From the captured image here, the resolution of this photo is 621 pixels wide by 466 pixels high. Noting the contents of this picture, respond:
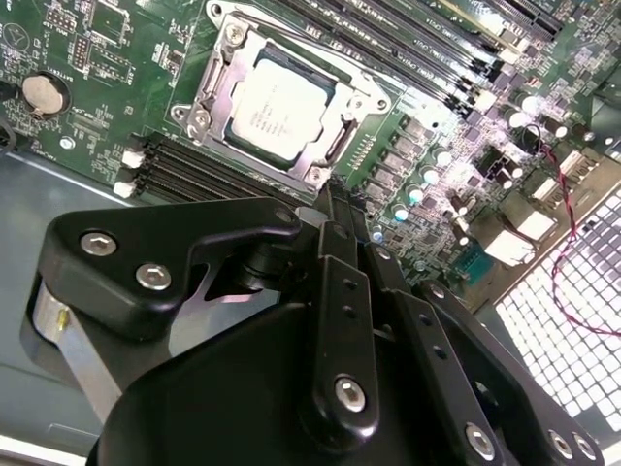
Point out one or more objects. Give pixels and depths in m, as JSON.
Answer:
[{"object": "cpu cover", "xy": [215, 97], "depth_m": 0.198}]

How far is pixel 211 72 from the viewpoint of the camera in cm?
19.2

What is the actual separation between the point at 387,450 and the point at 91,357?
5.3 cm

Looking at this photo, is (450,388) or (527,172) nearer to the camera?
(450,388)

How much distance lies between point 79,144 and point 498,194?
0.813 feet

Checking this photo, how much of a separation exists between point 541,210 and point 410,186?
72 millimetres

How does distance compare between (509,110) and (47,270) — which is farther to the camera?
(509,110)

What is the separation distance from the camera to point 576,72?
0.194 meters

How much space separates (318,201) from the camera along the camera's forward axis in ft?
0.511

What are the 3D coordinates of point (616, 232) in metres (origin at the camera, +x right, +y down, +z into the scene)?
(0.145, 0.001, 0.180)

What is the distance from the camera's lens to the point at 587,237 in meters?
0.193

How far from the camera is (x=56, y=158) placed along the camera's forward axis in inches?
8.83

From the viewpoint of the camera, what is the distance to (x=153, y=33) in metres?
0.188

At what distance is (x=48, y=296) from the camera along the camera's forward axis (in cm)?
7.2

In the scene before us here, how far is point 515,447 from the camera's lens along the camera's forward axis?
0.264 feet

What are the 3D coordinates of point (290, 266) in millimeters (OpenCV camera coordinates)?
(-5, 10, 111)

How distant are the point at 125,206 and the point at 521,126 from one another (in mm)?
232

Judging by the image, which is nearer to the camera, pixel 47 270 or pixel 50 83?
pixel 47 270
